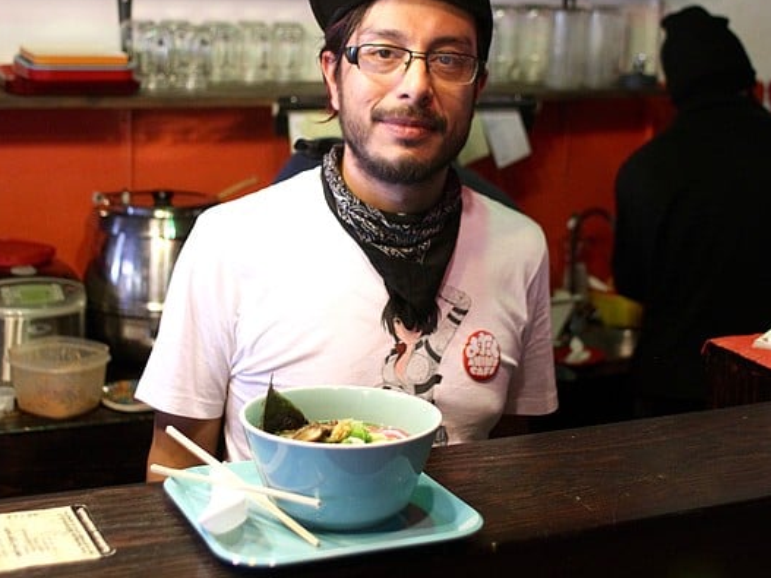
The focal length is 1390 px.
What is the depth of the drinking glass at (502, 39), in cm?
426.2
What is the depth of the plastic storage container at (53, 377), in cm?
324.2
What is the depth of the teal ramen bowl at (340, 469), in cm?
128.1
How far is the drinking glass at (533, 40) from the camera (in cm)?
432.0
